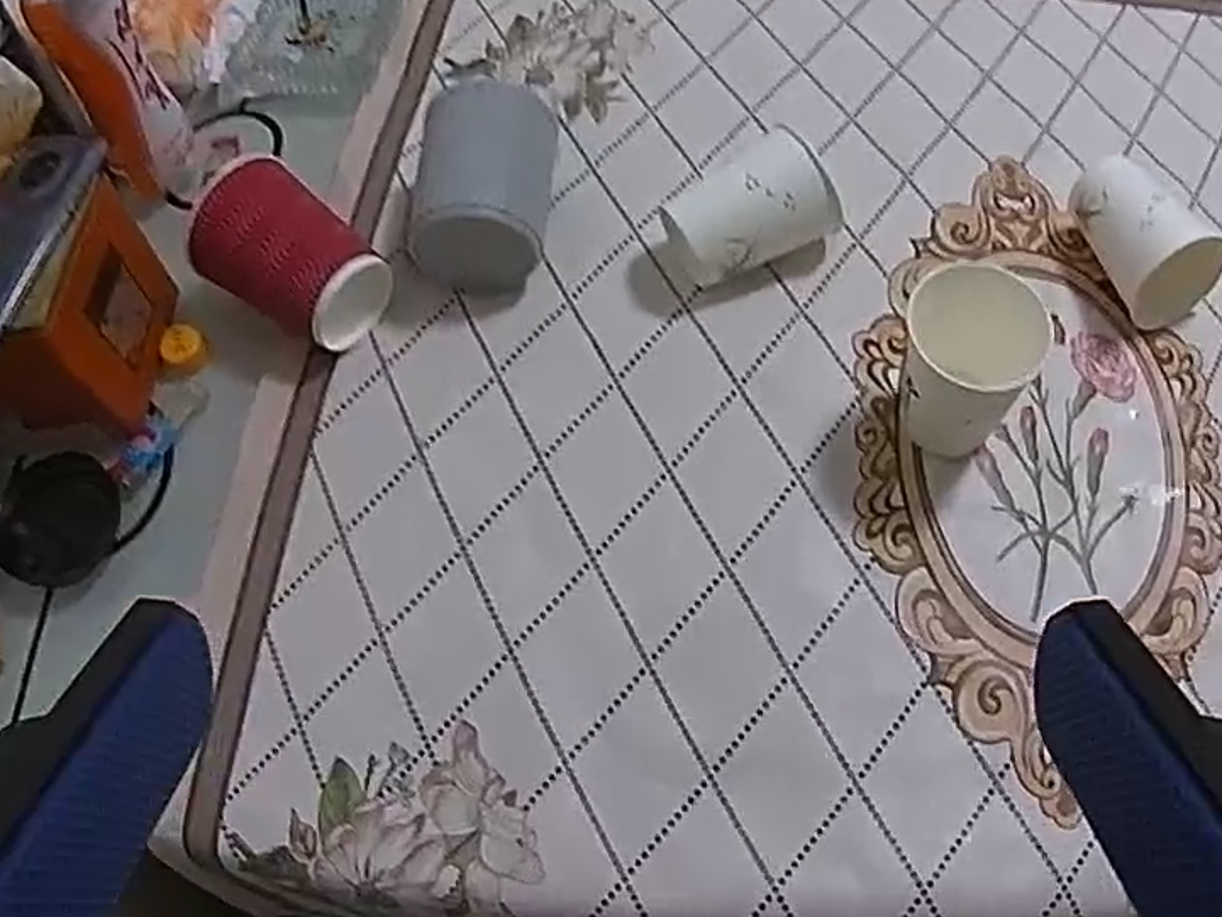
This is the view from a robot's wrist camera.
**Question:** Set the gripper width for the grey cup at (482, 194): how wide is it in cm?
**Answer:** Measured across, the grey cup at (482, 194) comes to 7.8 cm.

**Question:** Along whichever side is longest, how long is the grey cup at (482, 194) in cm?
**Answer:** Lengthwise, the grey cup at (482, 194) comes in at around 12.7 cm.

